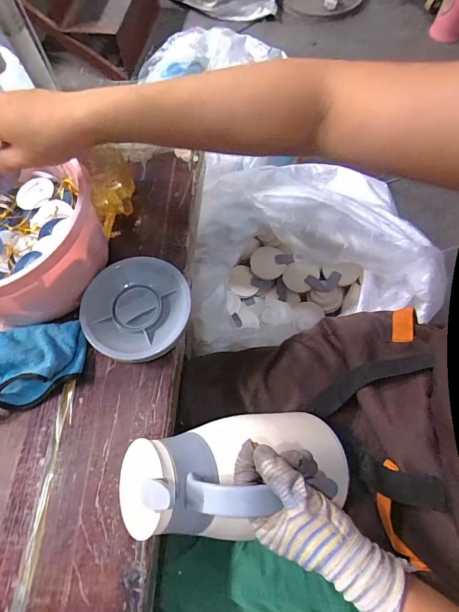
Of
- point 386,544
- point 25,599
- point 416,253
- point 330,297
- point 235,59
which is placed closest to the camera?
point 25,599

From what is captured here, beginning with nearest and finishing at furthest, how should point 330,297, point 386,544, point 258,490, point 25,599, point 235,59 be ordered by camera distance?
point 258,490
point 25,599
point 386,544
point 330,297
point 235,59

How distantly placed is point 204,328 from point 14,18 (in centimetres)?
66.6

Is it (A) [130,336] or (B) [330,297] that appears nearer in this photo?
(A) [130,336]

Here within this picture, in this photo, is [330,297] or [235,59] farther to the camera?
[235,59]

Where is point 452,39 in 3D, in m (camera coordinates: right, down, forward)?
(1.084, -1.296, 1.813)

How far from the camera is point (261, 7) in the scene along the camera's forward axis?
1.944 metres

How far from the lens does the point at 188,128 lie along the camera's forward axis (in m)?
0.338

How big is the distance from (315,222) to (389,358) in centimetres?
30.6

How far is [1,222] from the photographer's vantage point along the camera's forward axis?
0.475 metres

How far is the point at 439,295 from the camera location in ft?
2.152

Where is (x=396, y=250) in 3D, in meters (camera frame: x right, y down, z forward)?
(0.293, -0.098, 0.656)

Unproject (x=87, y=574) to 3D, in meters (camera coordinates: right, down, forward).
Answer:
(-0.147, 0.279, 0.388)

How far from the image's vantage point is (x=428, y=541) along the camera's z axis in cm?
39.4

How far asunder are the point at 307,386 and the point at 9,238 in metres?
0.437

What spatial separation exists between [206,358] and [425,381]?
30.2cm

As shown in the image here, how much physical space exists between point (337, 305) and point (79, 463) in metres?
0.656

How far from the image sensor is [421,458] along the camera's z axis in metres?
0.391

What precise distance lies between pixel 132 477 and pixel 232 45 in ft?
3.935

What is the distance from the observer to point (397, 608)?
0.933 ft

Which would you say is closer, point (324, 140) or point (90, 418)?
point (324, 140)

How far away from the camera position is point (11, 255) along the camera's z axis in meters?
0.464

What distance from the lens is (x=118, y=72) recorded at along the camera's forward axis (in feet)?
6.234
